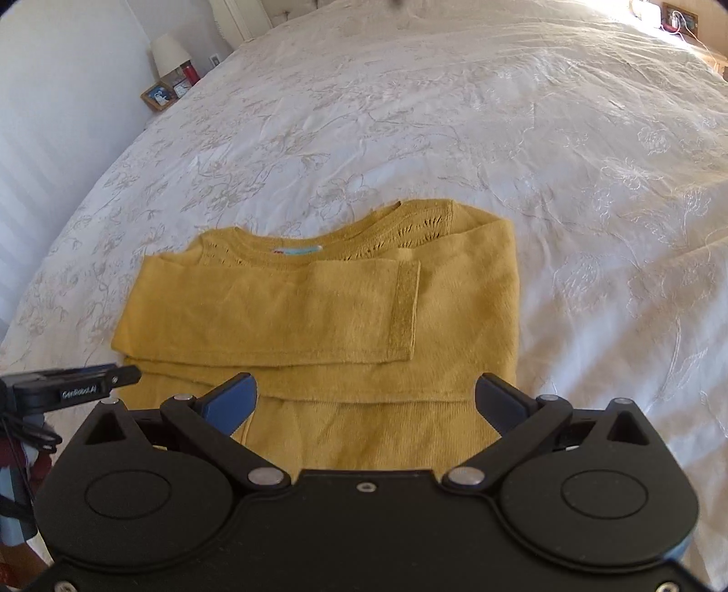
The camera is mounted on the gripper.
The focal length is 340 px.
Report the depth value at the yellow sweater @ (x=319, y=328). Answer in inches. approximately 10.6 inches
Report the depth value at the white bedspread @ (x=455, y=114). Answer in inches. approximately 15.8 inches
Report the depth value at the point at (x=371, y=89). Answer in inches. approximately 20.9 inches
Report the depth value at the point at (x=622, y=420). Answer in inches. approximately 2.8 inches
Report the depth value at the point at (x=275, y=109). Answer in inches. approximately 23.8 inches
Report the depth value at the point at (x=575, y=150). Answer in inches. approximately 12.0 inches
